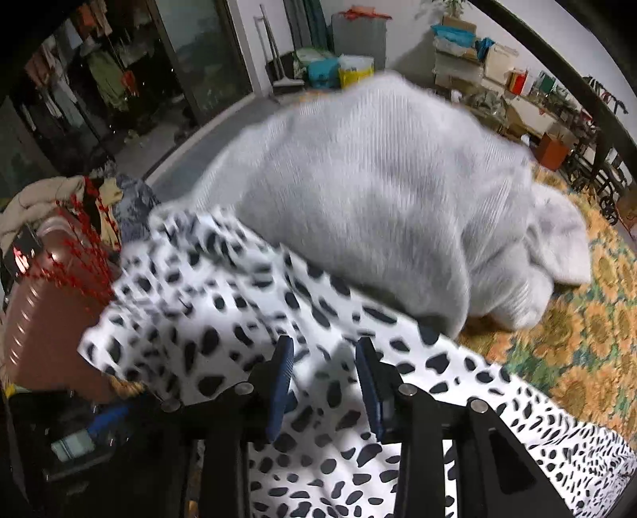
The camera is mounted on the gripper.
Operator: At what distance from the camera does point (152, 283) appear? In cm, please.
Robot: 15.8 cm
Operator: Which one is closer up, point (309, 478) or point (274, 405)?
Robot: Point (274, 405)
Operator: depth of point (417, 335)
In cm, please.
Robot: 11.9 cm
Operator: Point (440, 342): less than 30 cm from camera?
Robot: Yep
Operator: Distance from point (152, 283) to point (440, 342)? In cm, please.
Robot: 20.0 cm
